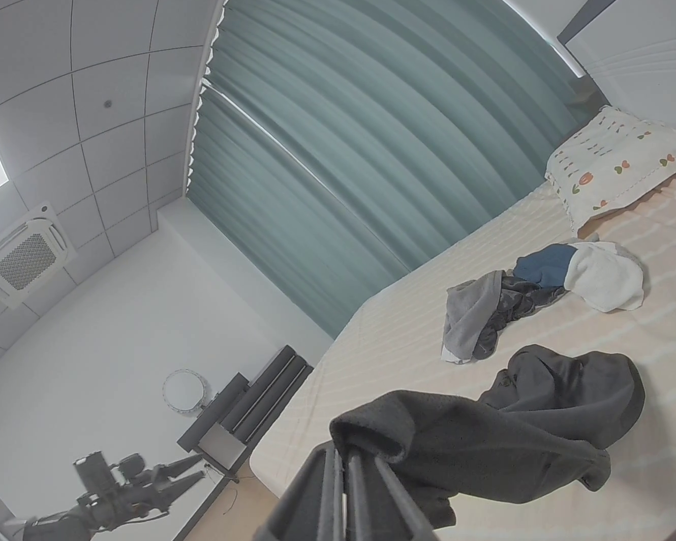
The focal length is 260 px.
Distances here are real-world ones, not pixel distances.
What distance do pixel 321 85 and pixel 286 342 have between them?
263.8cm

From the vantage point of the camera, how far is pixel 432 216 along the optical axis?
1789mm

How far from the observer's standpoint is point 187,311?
2.971 meters

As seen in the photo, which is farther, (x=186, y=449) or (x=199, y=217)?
(x=199, y=217)

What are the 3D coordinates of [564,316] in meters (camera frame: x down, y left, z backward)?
(0.082, -0.477, -0.442)

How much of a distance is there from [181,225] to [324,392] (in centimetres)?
294.4

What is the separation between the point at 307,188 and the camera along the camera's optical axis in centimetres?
222.5

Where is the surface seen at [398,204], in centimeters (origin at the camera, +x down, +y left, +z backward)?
(-48.3, -43.3, -187.6)

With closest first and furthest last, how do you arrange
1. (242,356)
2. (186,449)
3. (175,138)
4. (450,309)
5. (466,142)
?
1. (450,309)
2. (466,142)
3. (186,449)
4. (175,138)
5. (242,356)

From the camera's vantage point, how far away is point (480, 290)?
604 millimetres

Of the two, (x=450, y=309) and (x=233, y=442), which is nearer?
(x=450, y=309)

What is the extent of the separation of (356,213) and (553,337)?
1.799m

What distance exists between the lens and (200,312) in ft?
9.957

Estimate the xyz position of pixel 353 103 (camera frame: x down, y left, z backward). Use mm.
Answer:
(-1113, -102, -1621)

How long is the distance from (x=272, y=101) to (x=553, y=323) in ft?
7.376

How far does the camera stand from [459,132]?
1.405m

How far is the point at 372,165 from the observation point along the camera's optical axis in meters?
1.810

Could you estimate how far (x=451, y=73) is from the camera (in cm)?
124.2

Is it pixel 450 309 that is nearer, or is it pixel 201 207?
pixel 450 309

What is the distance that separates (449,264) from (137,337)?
329.0 cm

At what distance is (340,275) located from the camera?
2.601 meters

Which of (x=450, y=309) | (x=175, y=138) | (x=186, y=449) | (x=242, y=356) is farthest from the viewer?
(x=242, y=356)

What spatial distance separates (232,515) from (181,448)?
97.4 centimetres
